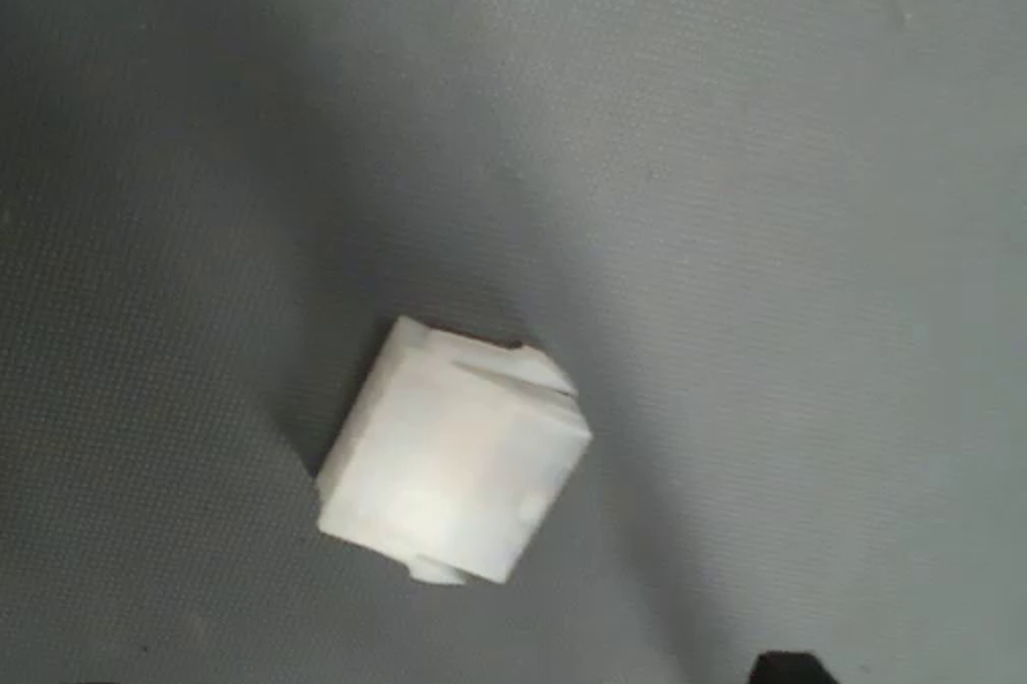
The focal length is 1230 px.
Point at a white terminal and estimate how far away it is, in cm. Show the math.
Location: (463, 436)
Endpoints: (402, 562), (509, 349)
Apparent size = sqrt((509 - 402)^2 + (562 - 349)^2) = 238 px
True size ≈ 2.8 cm
Distance = focal length * true size / apparent size = 1230 * 2.8 / 238 = 14.5 cm
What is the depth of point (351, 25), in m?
0.128
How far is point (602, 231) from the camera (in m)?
0.139
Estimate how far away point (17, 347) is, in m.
0.141
